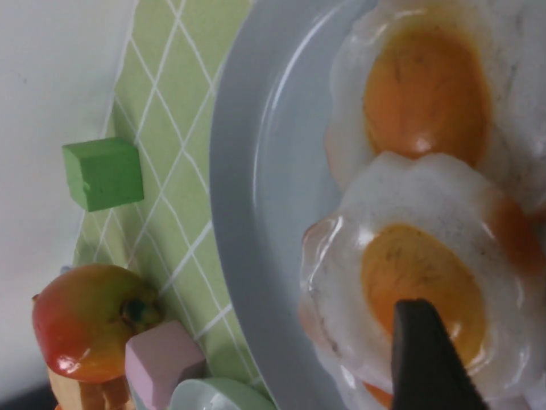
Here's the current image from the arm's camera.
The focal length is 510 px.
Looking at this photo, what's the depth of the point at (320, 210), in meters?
0.190
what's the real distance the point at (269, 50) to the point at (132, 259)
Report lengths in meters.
0.254
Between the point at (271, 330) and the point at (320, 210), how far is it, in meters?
0.063
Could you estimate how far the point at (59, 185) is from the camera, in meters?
0.417
